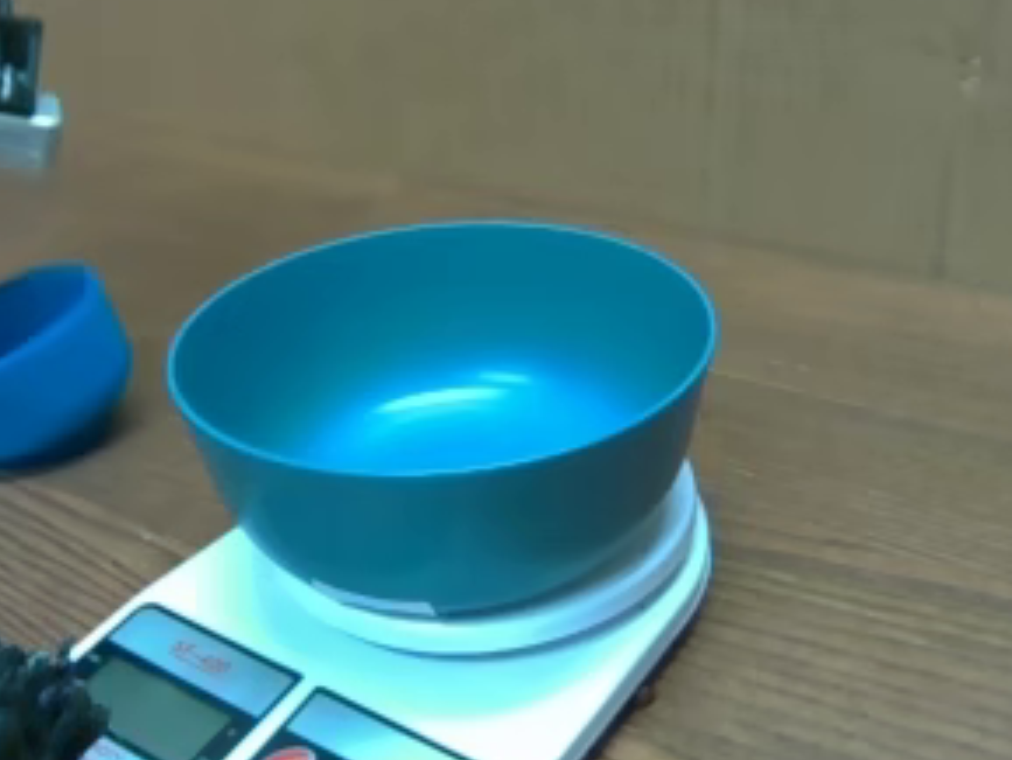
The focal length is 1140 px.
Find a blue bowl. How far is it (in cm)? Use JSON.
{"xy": [439, 380], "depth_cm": 43.2}
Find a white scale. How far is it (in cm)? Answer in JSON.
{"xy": [337, 754], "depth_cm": 30.7}
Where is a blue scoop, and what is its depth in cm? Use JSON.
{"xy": [8, 376], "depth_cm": 43.5}
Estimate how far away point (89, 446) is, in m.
0.48
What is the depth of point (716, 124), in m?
0.68
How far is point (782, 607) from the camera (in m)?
0.39
